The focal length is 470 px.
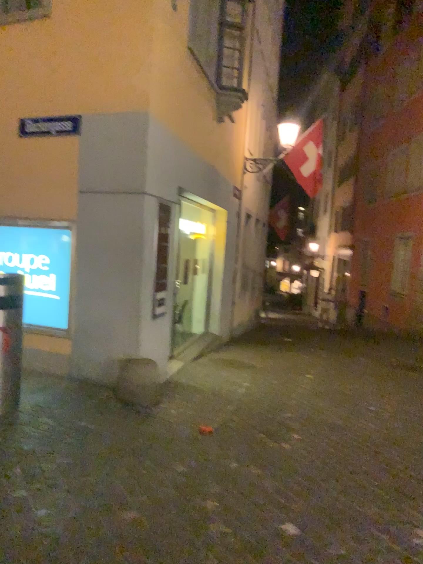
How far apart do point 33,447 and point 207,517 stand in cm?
150

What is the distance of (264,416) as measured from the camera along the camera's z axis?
15.3 feet

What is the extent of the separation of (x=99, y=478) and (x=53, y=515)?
491 mm

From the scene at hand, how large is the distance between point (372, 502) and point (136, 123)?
3.94m

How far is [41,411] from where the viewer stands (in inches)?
164

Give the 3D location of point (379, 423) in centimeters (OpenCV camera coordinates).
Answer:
(167, 146, 468)

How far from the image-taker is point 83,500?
2.87 m

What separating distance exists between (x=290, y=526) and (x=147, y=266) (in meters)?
2.83

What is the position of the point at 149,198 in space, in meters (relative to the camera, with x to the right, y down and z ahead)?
(-0.63, -0.80, 4.84)

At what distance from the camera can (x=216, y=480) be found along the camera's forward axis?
10.6 ft

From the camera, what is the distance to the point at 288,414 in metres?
4.77

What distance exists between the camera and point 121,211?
16.1ft

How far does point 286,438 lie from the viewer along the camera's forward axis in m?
4.13

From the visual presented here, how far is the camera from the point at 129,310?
16.1ft

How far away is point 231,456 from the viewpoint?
12.0 feet

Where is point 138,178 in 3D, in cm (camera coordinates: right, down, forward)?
(-73, -99, 480)

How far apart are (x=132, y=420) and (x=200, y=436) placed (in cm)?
65
